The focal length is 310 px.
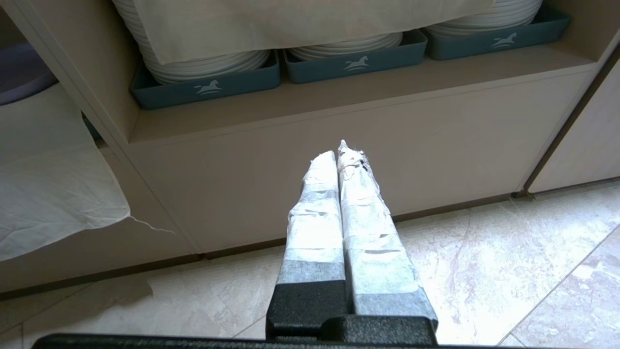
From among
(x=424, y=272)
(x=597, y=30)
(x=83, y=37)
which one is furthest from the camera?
(x=424, y=272)

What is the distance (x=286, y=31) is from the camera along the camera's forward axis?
1.606 ft

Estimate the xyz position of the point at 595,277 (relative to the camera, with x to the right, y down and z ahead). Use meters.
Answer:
(0.598, 0.215, 0.659)

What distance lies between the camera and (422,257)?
73.7cm

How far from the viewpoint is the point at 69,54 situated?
1.292 ft

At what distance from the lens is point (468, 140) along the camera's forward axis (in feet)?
2.014

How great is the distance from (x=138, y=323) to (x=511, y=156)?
2.974 ft

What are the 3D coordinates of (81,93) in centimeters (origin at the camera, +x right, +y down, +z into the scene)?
(-31.6, -11.2, 42.5)

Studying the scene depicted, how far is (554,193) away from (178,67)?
92.7 cm

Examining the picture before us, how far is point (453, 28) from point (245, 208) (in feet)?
1.685

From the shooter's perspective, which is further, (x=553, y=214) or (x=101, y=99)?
(x=553, y=214)

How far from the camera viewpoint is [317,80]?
0.559 meters

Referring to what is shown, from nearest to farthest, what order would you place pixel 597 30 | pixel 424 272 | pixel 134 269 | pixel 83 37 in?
pixel 83 37 < pixel 597 30 < pixel 424 272 < pixel 134 269

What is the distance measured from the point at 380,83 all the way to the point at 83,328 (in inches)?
33.27

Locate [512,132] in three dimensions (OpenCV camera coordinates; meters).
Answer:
(0.395, -0.086, 0.616)

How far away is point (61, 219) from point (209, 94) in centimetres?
31.6

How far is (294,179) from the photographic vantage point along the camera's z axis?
2.008 ft

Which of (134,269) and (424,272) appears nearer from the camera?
(424,272)

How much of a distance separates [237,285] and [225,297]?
1.38 inches

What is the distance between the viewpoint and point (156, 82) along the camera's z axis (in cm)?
57.3

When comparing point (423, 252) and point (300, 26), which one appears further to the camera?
point (423, 252)

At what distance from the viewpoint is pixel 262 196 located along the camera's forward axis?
2.076ft

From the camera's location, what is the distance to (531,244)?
28.50 inches
